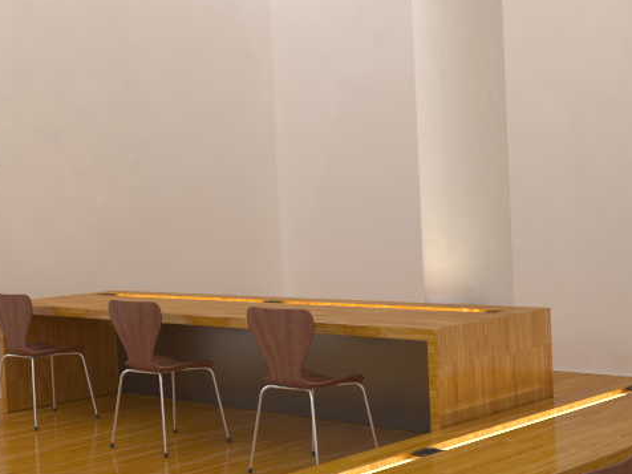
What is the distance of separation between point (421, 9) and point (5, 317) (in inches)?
106

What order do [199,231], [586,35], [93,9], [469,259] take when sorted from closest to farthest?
[469,259] → [586,35] → [93,9] → [199,231]

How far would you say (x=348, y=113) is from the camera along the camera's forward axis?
8.23 meters

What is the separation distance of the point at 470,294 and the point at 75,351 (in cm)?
229

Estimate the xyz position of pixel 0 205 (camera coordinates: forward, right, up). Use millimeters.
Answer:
(7282, -1867, 191)

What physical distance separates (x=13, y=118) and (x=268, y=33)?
2183 millimetres

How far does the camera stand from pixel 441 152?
5393mm

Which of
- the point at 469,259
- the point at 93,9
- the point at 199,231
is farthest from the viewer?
the point at 199,231

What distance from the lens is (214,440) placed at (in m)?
5.64

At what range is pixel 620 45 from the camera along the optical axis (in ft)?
21.8

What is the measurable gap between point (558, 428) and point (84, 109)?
14.4 ft

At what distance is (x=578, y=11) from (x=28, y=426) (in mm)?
3839

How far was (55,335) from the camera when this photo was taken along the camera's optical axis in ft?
22.8

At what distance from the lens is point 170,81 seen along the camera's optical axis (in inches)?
320

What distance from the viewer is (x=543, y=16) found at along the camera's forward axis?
701 cm

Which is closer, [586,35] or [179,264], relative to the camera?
[586,35]

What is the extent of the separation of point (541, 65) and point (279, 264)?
271 centimetres

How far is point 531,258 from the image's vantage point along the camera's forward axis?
7178 mm

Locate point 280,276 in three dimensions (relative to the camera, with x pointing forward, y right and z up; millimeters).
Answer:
(8827, -255, -295)

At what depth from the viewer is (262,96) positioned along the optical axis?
871 cm

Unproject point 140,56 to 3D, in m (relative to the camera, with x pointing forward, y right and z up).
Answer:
(7.97, -1.15, 1.20)

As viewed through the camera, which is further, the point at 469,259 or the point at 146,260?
the point at 146,260

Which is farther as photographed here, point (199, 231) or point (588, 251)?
point (199, 231)
